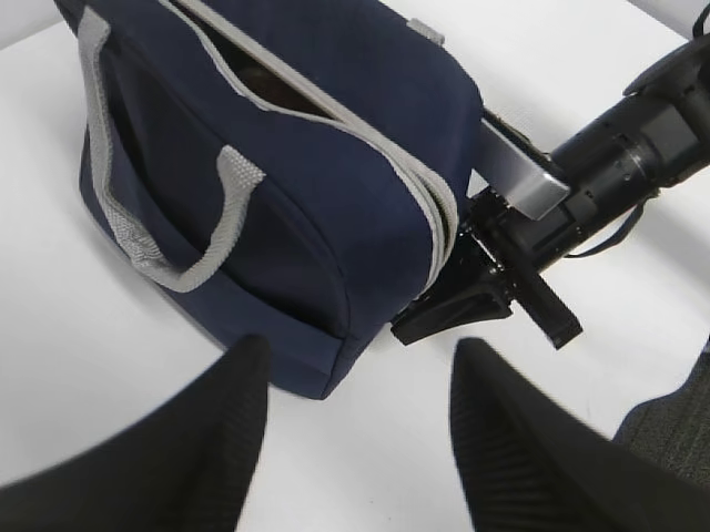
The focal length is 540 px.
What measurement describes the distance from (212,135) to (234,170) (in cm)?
1.8

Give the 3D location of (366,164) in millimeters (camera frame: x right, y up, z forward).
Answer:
(5, 33, 218)

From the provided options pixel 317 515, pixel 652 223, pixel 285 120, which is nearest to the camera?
pixel 285 120

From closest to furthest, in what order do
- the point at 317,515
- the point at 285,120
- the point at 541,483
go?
1. the point at 541,483
2. the point at 285,120
3. the point at 317,515

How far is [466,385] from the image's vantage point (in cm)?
10.7

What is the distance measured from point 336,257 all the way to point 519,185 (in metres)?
0.10

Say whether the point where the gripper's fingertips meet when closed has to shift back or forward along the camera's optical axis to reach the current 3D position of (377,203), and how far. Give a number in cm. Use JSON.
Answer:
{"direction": "forward", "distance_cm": 9.6}

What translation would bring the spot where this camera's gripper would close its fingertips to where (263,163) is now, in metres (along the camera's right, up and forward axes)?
(-0.038, 0.065, 0.094)

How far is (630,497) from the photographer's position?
0.06m

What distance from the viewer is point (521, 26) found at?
0.61 meters

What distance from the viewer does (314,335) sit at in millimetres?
288

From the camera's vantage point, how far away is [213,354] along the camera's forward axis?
15.29 inches

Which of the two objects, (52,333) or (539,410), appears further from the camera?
(52,333)

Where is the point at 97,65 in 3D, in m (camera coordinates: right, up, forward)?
(-0.116, 0.082, 0.247)

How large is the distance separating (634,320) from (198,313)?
341 millimetres

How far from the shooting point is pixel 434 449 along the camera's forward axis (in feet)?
1.24

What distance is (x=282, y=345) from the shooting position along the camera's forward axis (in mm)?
321

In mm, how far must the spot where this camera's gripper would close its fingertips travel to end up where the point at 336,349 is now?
170

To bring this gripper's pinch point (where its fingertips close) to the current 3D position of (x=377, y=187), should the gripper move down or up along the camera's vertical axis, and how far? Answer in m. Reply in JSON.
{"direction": "up", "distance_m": 0.056}

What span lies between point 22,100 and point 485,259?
420mm

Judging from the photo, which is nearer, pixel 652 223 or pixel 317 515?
pixel 317 515

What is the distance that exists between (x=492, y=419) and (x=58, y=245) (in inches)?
16.02

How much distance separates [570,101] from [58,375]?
515mm

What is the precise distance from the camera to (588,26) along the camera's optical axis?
24.38 inches

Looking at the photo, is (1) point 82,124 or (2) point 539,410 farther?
(1) point 82,124

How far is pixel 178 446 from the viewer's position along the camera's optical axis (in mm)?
73

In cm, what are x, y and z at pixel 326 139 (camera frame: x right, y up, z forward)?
(-1.1, 4.4, 22.0)
